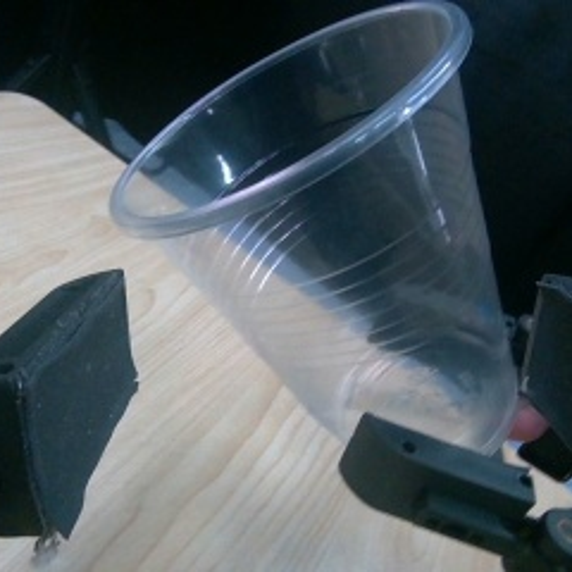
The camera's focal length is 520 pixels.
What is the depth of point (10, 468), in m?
0.067
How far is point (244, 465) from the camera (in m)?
0.280
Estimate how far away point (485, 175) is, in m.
1.018
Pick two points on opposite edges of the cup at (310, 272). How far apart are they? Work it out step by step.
Real size: about 9.1 cm
Endpoints: (281, 51), (331, 429)
Size in the image = sqrt((331 - 281)^2 + (429 - 51)^2) = 381 px
